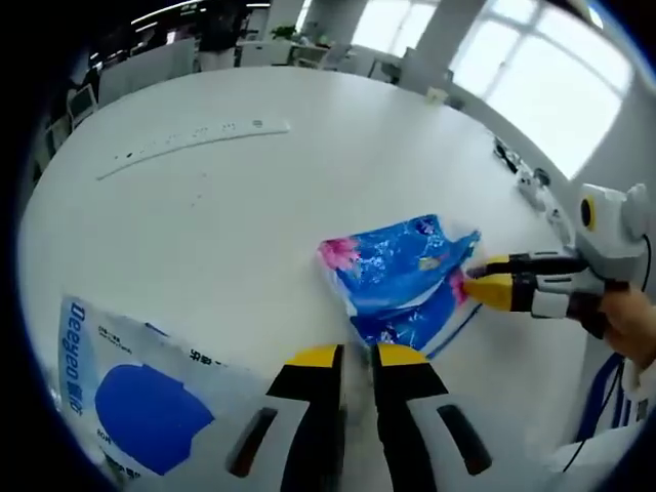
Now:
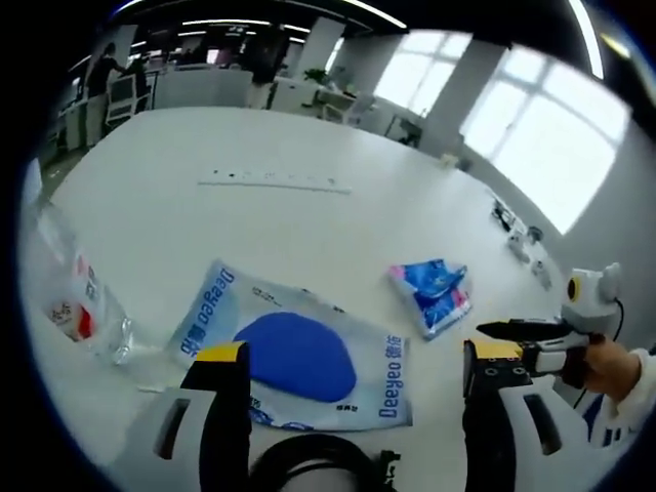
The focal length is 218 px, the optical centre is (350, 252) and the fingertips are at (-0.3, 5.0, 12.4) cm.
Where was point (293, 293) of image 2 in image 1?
[139, 332]
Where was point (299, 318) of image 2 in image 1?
[149, 371]
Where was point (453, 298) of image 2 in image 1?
[453, 291]
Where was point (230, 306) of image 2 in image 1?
[88, 355]
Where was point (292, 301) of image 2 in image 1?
[140, 344]
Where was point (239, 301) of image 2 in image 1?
[93, 348]
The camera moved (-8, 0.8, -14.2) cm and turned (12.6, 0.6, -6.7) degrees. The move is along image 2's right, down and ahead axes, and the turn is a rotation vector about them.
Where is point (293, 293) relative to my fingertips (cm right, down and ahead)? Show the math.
Same point in image 1: (139, 332)
Lens distortion: too large to triangulate
Estimated depth ≈ 20.8 cm
Right of the camera ≈ -5.6 cm
Down from the camera ≈ 4.1 cm
Offset = (right, down, depth) - fingertips = (-5.6, 4.1, 20.8) - (-0.3, 5.0, 12.4) = (-5.3, -0.9, 8.4) cm
Between the fingers? no
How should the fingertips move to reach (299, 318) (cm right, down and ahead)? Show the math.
Same point in image 1: (149, 371)
Lens distortion: too large to triangulate
Estimated depth ≈ 19.3 cm
Right of the camera ≈ -4.7 cm
Down from the camera ≈ 6.1 cm
Offset = (right, down, depth) - fingertips = (-4.7, 6.1, 19.3) - (-0.3, 5.0, 12.4) = (-4.4, 1.1, 6.9) cm
Between the fingers? no
